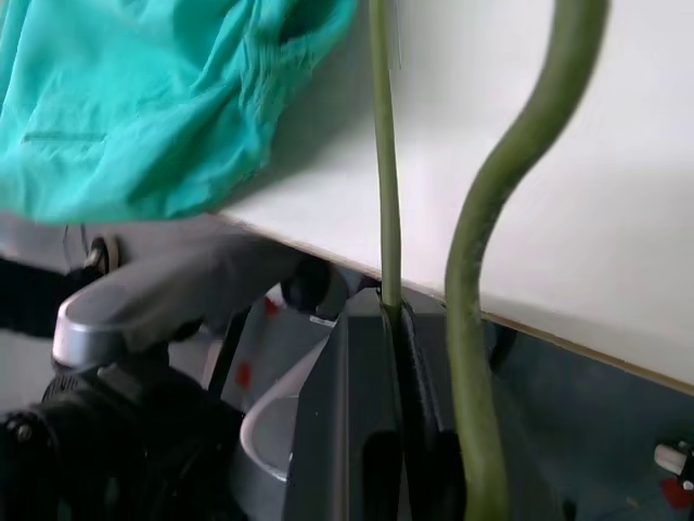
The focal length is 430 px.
* **measured depth of pixel <415, 99>:** 13.6 cm
* **depth at pixel <450, 301>:** 5.8 cm
* **depth of pixel <378, 395>:** 6.1 cm
* **range to pixel <377, 128>:** 9.5 cm
* **distance from camera to pixel <69, 45>:** 20.3 cm
* **pixel <600, 88> camera depth:** 11.7 cm
* **range pixel <69, 45> to pixel <600, 88>:** 22.8 cm
* **pixel <178, 328> distance from lens:** 42.8 cm
